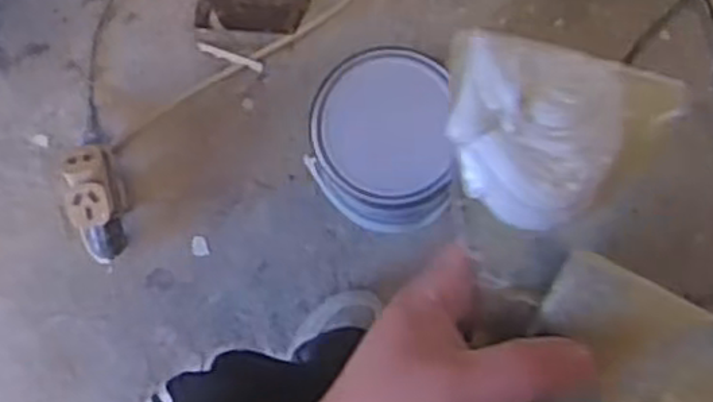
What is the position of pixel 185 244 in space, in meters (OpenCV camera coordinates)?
(-0.188, 0.049, 0.995)

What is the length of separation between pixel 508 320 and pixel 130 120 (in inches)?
29.36

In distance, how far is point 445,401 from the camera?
320mm

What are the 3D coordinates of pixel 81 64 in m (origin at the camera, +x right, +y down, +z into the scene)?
(-0.306, -0.152, 1.030)

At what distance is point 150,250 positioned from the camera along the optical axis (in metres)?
0.995

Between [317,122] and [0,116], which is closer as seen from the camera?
[317,122]

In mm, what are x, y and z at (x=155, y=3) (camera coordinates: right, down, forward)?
(-225, -223, 1038)

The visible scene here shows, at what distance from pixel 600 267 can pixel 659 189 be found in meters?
0.703

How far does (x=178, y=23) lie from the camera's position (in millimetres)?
1036

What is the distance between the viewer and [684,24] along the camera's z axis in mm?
1009

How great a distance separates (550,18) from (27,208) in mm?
627

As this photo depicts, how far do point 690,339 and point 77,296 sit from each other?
2.587ft

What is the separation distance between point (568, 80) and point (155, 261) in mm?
730

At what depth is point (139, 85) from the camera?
102.3 cm

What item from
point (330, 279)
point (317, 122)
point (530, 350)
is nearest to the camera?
point (530, 350)

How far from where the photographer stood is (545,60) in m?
0.339

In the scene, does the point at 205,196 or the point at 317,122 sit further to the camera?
the point at 205,196

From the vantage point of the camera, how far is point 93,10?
103.5 cm

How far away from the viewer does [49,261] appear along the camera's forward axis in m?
0.989

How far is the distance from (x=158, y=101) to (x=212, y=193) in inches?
4.72

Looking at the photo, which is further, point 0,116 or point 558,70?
point 0,116

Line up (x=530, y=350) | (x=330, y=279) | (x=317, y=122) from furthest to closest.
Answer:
1. (x=330, y=279)
2. (x=317, y=122)
3. (x=530, y=350)

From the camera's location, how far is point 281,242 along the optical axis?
983 mm
